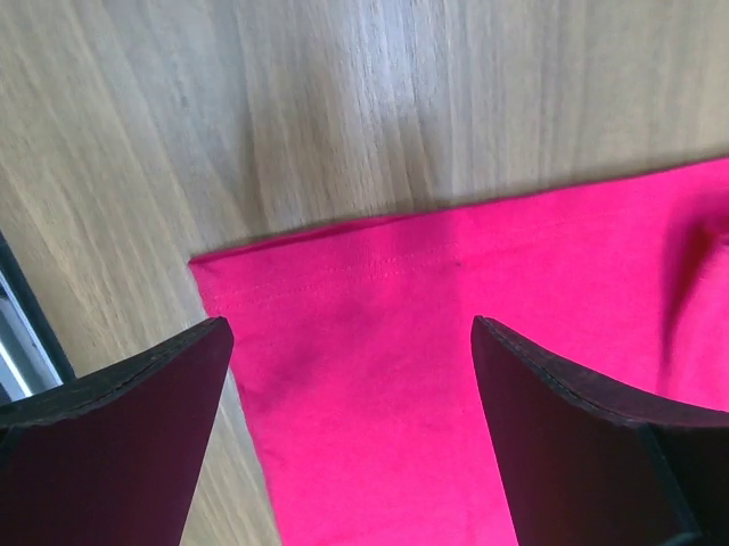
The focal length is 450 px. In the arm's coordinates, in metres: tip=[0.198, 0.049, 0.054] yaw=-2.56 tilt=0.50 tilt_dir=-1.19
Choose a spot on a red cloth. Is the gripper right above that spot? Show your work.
Red cloth: pixel (350, 315)
Where the gripper would land: (342, 278)
Offset right in the image ≈ 0.003 m
Offset up in the image ≈ -0.019 m
Image right, in the arm's axes = (cos(yaw), sin(yaw)) = (cos(-2.56), sin(-2.56)) = (-0.836, -0.549)
Image up, in the arm's axes = (-sin(yaw), cos(yaw)) = (0.549, -0.836)
Move = offset right · image right + offset up · image up = 0.003 · (-0.836, -0.549) + (-0.019) · (0.549, -0.836) = (-0.013, 0.014) m
New position = tip + move = (0.198, 0.049) + (-0.013, 0.014) = (0.185, 0.063) m
Distance to move = √((-0.013)² + 0.014²) = 0.019 m
Lined up (within 0.02 m)? 0.019 < 0.02, so yes
